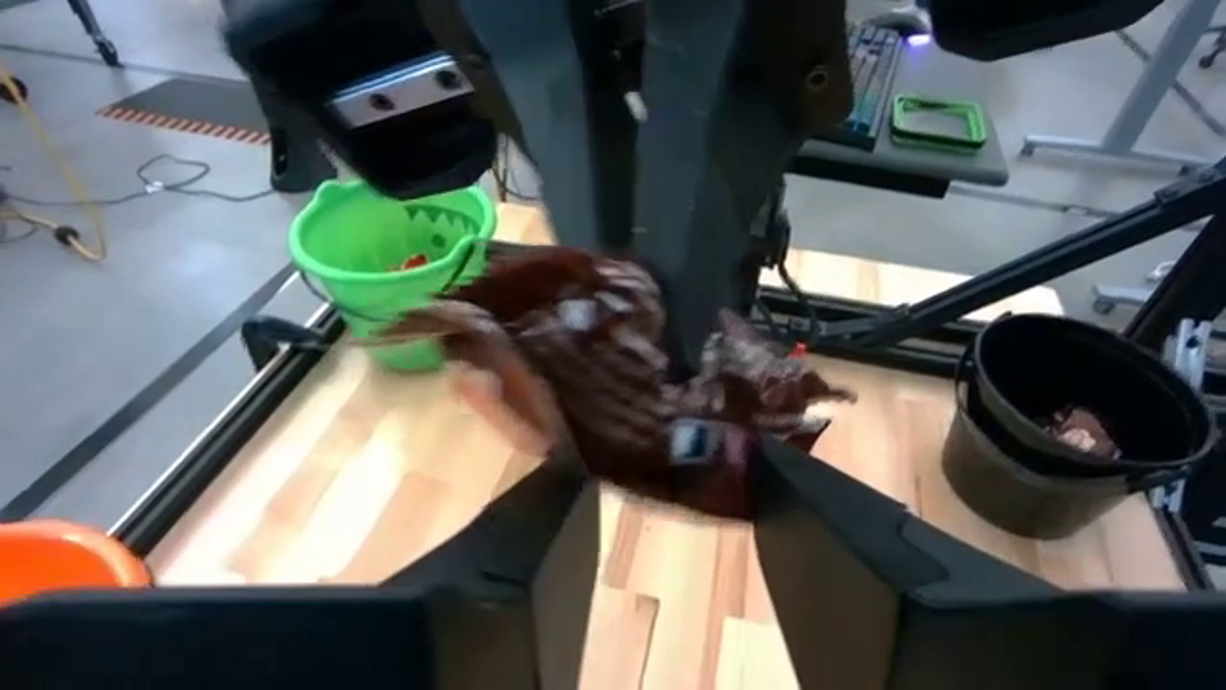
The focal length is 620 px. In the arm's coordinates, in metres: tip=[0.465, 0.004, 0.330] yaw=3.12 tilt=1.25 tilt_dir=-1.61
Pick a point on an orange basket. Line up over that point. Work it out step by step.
Orange basket: pixel (62, 554)
Spot straight below the gripper: (675, 459)
Error right in the image ≈ -0.279 m
Error up in the image ≈ 0.101 m (measured parallel to the ground, though from here the point appears below the landing spot)
Image right, in the arm's axes = (cos(yaw), sin(yaw)) = (cos(3.12), sin(3.12)) = (-1.000, 0.022)
Image up, in the arm's axes = (-sin(yaw), cos(yaw)) = (-0.022, -1.000)
Move = error right * image right + error up * image up = -0.279 * (-1.000, 0.022) + 0.101 * (-0.022, -1.000) = (0.277, -0.107) m
Target = tip + move = (0.465, 0.004) + (0.277, -0.107) = (0.742, -0.103) m
Distance to move = sqrt(0.277^2 + (-0.107)^2) = 0.297 m
Lined up before the move (within 0.02 m)? 0.297 >= 0.02, so no
